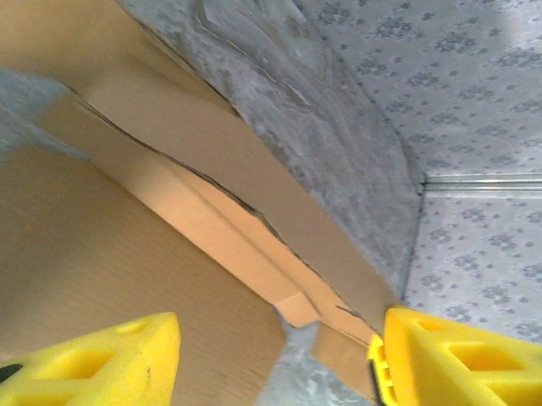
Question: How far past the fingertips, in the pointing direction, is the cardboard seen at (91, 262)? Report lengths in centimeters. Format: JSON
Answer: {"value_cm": 16.9}

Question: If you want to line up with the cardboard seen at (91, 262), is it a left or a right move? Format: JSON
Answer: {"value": "left"}

